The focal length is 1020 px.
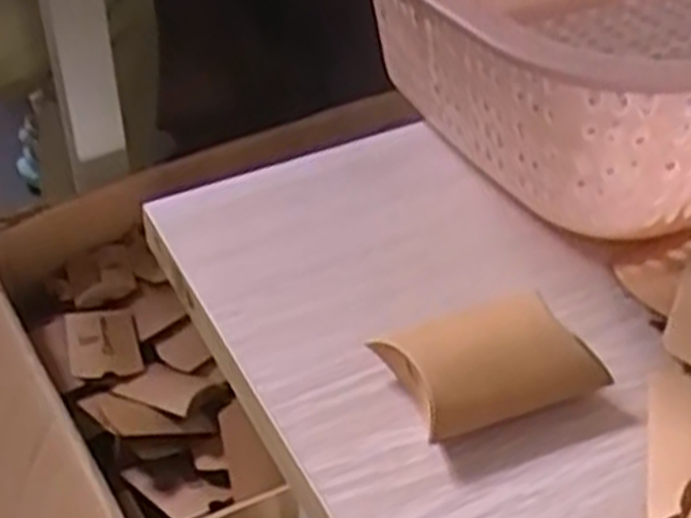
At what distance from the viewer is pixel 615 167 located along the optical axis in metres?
0.410

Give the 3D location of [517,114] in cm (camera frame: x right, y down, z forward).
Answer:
(7.2, -6.0, 43.8)

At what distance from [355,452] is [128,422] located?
0.458m

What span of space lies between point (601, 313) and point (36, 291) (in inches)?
28.03

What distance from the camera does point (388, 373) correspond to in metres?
0.405

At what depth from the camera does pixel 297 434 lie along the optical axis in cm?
38.7

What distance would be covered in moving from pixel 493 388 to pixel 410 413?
3.4cm

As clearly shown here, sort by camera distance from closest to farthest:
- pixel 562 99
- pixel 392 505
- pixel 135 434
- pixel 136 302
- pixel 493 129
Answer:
pixel 392 505 < pixel 562 99 < pixel 493 129 < pixel 135 434 < pixel 136 302

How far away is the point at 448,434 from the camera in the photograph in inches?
14.80

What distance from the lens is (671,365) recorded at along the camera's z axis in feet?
1.321

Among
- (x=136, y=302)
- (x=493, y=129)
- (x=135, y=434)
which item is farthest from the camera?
(x=136, y=302)

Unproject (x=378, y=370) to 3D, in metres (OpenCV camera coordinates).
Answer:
(0.013, 0.044, 0.406)

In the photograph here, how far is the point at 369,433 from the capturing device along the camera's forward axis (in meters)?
0.386

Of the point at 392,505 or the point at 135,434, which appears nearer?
the point at 392,505

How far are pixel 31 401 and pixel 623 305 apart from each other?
1.690ft

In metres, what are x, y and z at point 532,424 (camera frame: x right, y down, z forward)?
(0.069, 0.062, 0.386)

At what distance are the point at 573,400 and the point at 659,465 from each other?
0.132 ft

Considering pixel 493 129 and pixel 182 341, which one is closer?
pixel 493 129

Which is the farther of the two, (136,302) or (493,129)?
(136,302)

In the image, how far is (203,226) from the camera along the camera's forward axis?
48.9cm

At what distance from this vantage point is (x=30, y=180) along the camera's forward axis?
81.06 inches

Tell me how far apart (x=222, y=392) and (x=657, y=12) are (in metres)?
0.414

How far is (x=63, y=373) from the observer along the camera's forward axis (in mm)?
837
